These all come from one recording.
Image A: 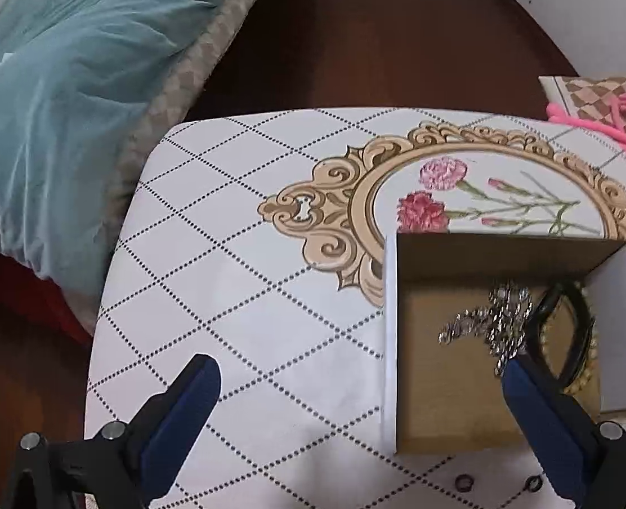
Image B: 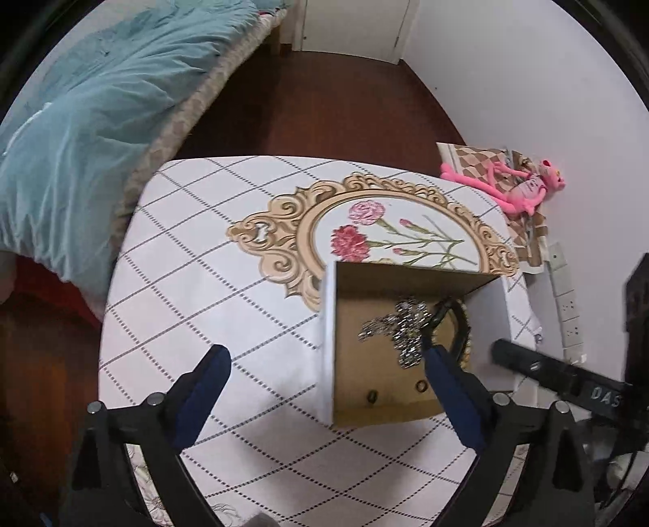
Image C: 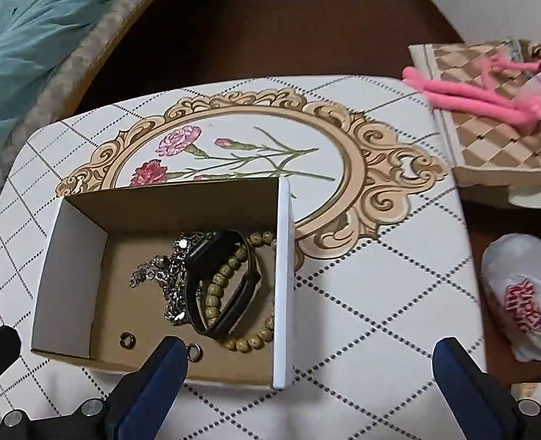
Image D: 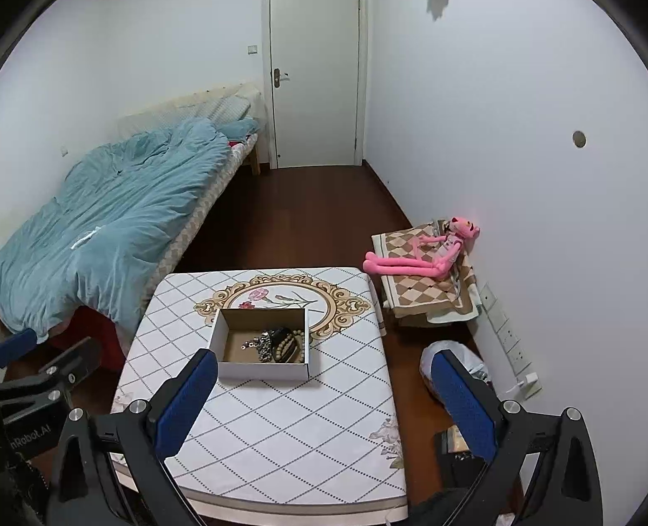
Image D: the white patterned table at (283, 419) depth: 37.0 centimeters
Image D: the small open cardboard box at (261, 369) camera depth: 39.5 centimeters
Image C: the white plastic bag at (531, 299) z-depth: 41.0 centimeters
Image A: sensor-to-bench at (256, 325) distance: 24.6 centimeters
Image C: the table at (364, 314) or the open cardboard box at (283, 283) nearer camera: The open cardboard box
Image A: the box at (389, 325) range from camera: 16.3 centimeters
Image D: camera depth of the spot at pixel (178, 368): 42.9 centimeters
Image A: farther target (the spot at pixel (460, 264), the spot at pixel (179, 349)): The spot at pixel (179, 349)
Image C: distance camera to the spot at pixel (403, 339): 19.6 centimeters
